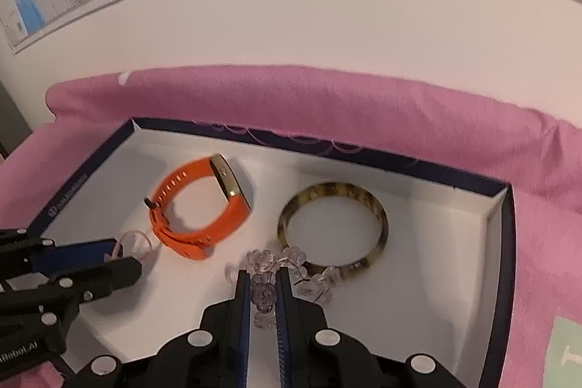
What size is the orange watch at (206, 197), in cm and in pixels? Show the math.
Actual size: about 5.9 cm
Edges: (161, 241), (232, 173)
Size in the image = sqrt((232 - 161)^2 + (241 - 173)^2) = 98 px
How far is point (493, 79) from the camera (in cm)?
15.7
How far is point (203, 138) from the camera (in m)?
0.23
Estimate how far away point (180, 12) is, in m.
0.25
